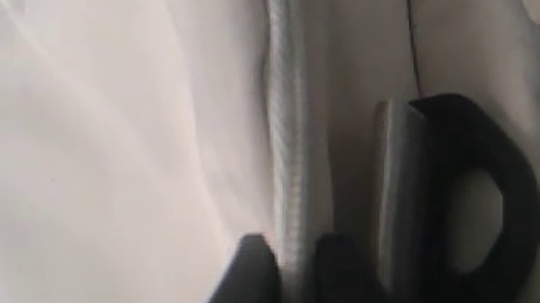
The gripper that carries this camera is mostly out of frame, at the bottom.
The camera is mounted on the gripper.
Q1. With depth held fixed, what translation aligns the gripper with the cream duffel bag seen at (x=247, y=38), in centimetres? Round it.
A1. 1 cm to the left and 3 cm up in the tool frame.

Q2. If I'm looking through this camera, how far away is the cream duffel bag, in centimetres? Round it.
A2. The depth is 13 cm.

